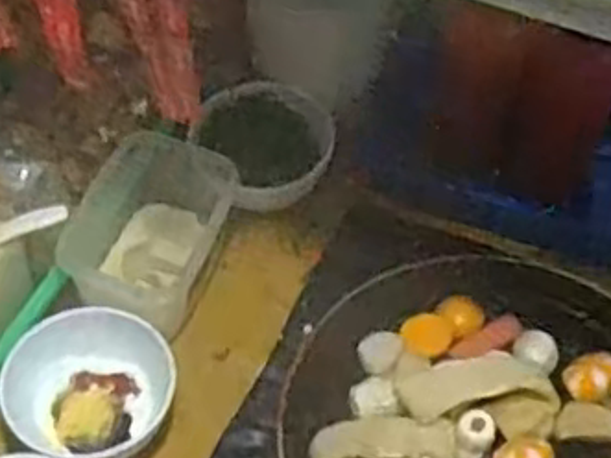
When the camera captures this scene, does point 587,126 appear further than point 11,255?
Yes

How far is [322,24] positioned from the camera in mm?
716

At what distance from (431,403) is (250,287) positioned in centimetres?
14.4

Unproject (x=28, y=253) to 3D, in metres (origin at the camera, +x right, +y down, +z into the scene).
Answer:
(-0.160, 0.014, 0.616)

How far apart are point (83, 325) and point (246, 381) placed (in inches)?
4.05

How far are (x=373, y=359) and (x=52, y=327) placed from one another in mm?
184

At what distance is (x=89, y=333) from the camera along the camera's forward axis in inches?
24.09

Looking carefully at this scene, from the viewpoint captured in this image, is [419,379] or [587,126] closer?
[419,379]

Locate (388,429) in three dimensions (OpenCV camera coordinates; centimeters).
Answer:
(4.7, 11.3, 59.6)

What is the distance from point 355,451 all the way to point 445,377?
0.071 metres

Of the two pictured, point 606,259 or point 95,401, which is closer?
point 95,401

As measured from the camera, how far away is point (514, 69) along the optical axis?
2.375ft

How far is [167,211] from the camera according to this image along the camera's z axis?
67.7 centimetres

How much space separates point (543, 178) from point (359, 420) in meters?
0.234

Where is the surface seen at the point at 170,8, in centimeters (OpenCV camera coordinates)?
(-5.5, -9.0, 43.8)

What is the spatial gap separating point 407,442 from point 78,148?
0.286 meters

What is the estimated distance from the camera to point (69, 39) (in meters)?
0.477

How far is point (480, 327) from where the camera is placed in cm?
63.9

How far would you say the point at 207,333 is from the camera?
0.652 metres

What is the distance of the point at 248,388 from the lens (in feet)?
2.092

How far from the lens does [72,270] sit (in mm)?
626
